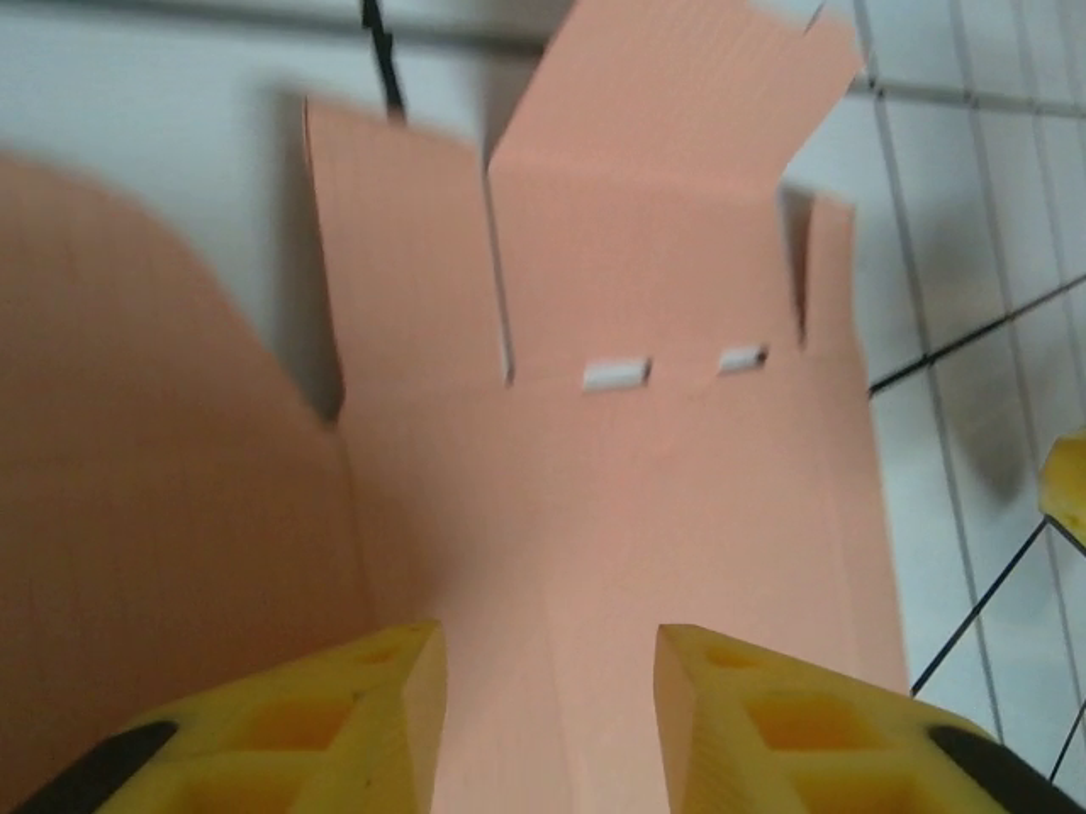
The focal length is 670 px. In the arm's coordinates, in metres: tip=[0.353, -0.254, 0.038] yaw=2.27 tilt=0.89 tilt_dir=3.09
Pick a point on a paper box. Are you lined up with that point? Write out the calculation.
Paper box: pixel (645, 492)
Spot straight below the gripper: (447, 628)
Error right in the picture ~ 0.049 m
Error up in the picture ~ 0.024 m
Picture right, in the arm's axes = (cos(yaw), sin(yaw)) = (cos(2.27), sin(2.27)) = (-0.644, 0.765)
Picture up, in the arm's axes = (-sin(yaw), cos(yaw)) = (-0.765, -0.644)
Move = error right * picture right + error up * picture up = 0.049 * (-0.644, 0.765) + 0.024 * (-0.765, -0.644) = (-0.050, 0.022) m
Goal = tip + move = (0.353, -0.254) + (-0.050, 0.022) = (0.303, -0.232) m
Length of the move = sqrt((-0.050)**2 + 0.022**2) = 0.055 m
Lined up (within 0.02 m)? 0.055 >= 0.02, so no
